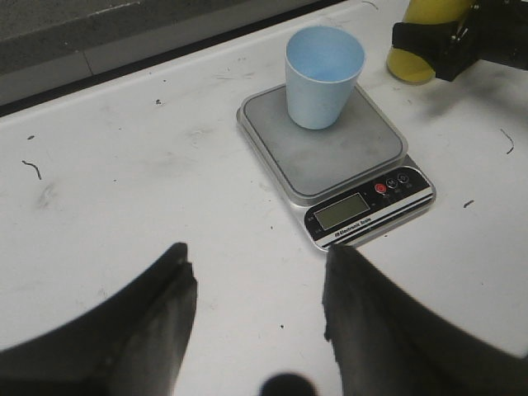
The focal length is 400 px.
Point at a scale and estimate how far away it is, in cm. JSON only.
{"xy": [349, 181], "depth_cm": 40.6}
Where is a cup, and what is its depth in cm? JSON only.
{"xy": [325, 57], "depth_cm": 41.5}
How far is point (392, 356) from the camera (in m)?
0.078
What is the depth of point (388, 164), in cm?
42.0
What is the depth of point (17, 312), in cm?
36.1
